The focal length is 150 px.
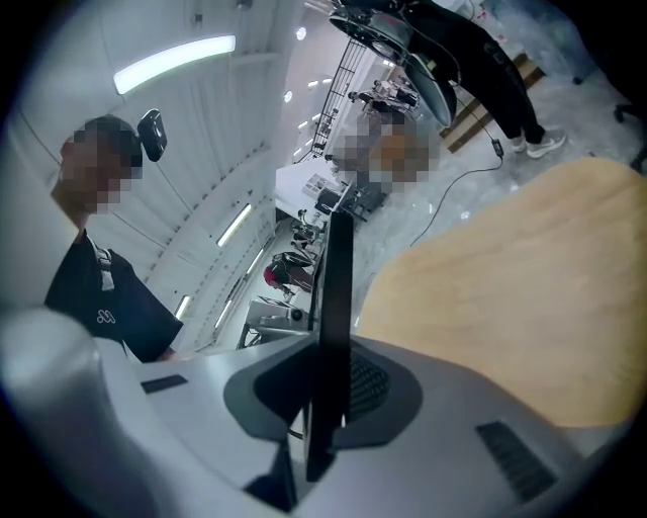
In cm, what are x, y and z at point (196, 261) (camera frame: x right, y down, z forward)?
(-271.0, 0.3, 261.1)

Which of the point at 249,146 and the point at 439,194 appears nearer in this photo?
the point at 439,194

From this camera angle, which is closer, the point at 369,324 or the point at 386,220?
the point at 369,324

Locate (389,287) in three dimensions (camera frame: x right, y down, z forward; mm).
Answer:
(253, 107, 589)

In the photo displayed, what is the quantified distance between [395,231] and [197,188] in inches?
115.40

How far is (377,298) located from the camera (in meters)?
0.636

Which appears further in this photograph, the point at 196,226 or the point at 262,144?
the point at 262,144

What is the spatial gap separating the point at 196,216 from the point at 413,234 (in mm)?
3090

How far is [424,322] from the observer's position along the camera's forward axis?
35.6 cm

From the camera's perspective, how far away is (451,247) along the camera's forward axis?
0.377 m

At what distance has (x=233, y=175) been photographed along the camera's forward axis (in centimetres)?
231.4

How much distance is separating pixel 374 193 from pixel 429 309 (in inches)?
117.77

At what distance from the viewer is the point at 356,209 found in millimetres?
3412

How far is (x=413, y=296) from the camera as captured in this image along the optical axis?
0.440 m

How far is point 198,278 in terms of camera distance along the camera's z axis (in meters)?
2.914

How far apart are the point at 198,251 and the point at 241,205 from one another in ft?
4.668

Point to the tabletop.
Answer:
(526, 305)

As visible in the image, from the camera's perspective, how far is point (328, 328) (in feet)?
0.279
